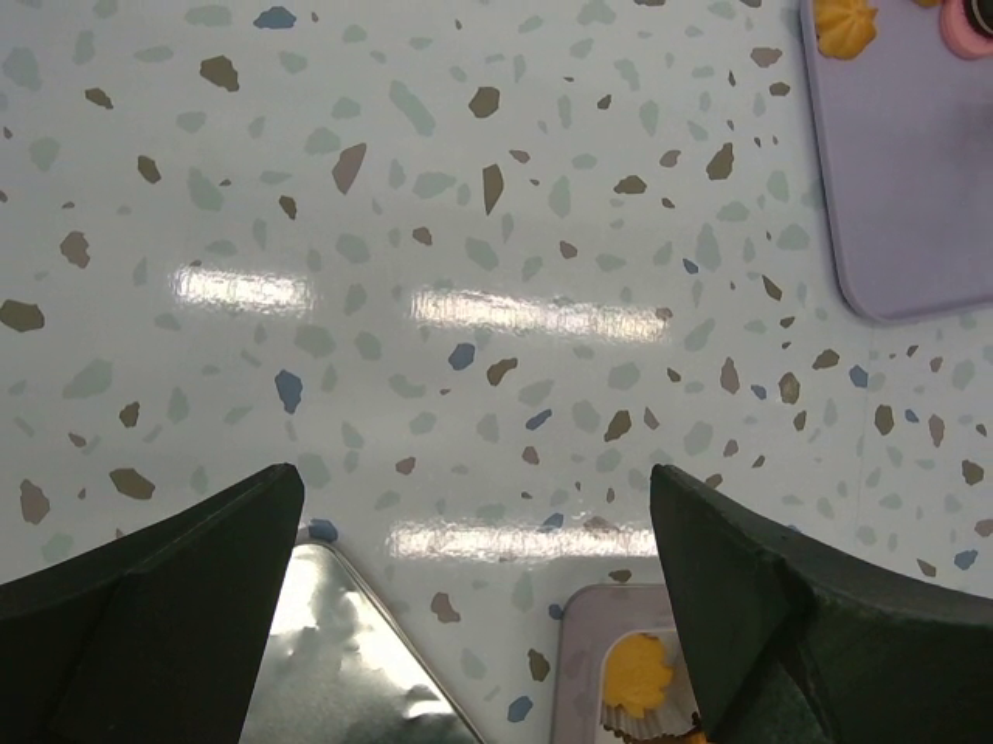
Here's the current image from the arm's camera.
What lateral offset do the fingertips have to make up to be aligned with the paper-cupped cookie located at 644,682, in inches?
3.2 in right
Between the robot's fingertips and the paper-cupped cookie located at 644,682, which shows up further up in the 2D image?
the robot's fingertips
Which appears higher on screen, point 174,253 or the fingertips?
point 174,253
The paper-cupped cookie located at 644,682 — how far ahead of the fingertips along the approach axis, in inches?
0.4 in
